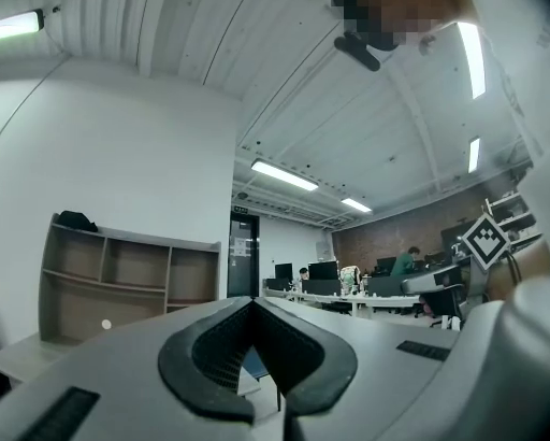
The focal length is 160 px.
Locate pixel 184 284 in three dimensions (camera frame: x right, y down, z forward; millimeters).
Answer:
(-487, 358, 763)

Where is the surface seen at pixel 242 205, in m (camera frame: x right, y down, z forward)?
(-0.734, -0.327, 3.548)

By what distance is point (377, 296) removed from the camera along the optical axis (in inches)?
71.70

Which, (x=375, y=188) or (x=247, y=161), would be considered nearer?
(x=247, y=161)

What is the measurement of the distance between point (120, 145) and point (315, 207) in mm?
4016

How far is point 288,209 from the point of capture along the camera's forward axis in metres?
4.490

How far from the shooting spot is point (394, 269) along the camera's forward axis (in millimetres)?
3243

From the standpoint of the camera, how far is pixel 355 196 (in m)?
3.928

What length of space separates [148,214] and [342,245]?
577.5cm

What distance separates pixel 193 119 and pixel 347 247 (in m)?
5.617

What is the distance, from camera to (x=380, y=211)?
15.353 ft

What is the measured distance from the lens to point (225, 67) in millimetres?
1105

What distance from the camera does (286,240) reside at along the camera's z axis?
479.1 cm

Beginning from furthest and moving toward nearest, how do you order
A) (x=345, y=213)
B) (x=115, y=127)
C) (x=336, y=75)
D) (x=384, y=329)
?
(x=345, y=213) → (x=336, y=75) → (x=115, y=127) → (x=384, y=329)

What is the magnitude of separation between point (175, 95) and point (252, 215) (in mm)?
3557

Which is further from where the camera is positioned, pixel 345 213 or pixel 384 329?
pixel 345 213

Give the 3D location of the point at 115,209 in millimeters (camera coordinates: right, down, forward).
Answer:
(-847, -55, 614)

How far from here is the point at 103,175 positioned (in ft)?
1.934

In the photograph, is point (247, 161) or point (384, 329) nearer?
point (384, 329)

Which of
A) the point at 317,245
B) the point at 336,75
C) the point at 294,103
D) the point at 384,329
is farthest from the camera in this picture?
the point at 317,245

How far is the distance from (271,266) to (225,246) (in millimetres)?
3462

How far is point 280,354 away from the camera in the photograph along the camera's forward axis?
0.074 meters

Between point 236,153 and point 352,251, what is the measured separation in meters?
4.818
